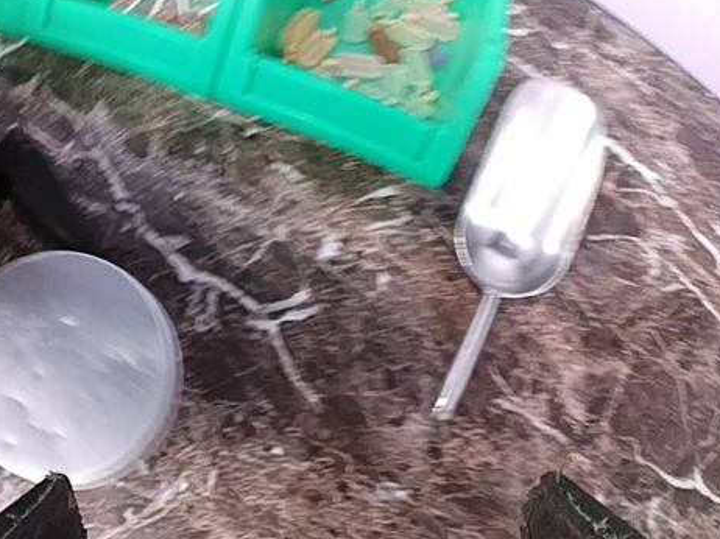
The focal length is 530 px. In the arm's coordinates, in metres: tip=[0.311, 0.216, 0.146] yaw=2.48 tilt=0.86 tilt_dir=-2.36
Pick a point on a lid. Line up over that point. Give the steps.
Lid: pixel (64, 352)
Where the gripper would land: (260, 480)
Offset right in the image ~ -0.072 m
Offset up in the image ~ 0.042 m
Image right, in the arm's axes = (cos(yaw), sin(yaw)) = (cos(2.48), sin(2.48)) = (-0.789, 0.614)
Image up, in the arm's axes = (-sin(yaw), cos(yaw)) = (-0.614, -0.789)
Move = offset right * image right + offset up * image up = -0.072 * (-0.789, 0.614) + 0.042 * (-0.614, -0.789) = (0.031, -0.077) m
Goal = tip + move = (0.311, 0.216) + (0.031, -0.077) = (0.342, 0.139) m
Length of the move = sqrt(0.031**2 + (-0.077)**2) = 0.083 m
Lined up to begin with (within 0.02 m)? 0.083 >= 0.02, so no
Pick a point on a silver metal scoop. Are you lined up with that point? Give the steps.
Silver metal scoop: pixel (529, 201)
Where the gripper would land: (260, 480)
Offset right in the image ~ 0.123 m
Offset up in the image ~ 0.124 m
Image right, in the arm's axes = (cos(yaw), sin(yaw)) = (cos(2.48), sin(2.48)) = (-0.789, 0.614)
Image up, in the arm's axes = (-sin(yaw), cos(yaw)) = (-0.614, -0.789)
Move = offset right * image right + offset up * image up = 0.123 * (-0.789, 0.614) + 0.124 * (-0.614, -0.789) = (-0.173, -0.022) m
Goal = tip + move = (0.311, 0.216) + (-0.173, -0.022) = (0.138, 0.194) m
Length of the move = sqrt((-0.173)**2 + (-0.022)**2) = 0.174 m
Lined up (within 0.02 m)? 0.174 >= 0.02, so no
